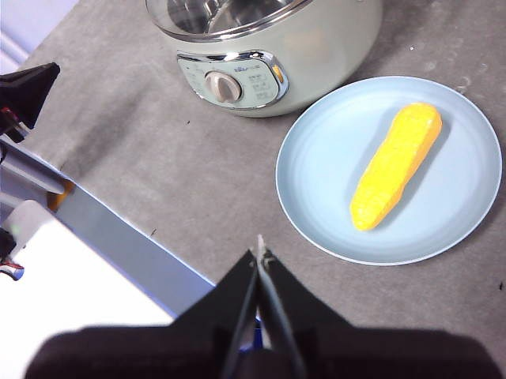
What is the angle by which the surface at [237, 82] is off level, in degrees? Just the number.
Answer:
83
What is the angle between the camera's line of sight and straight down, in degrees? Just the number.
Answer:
34
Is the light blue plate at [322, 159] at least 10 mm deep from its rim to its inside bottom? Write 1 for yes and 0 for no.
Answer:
1
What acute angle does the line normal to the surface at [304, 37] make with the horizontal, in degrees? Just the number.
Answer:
5
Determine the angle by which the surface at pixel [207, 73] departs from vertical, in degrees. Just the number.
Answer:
17
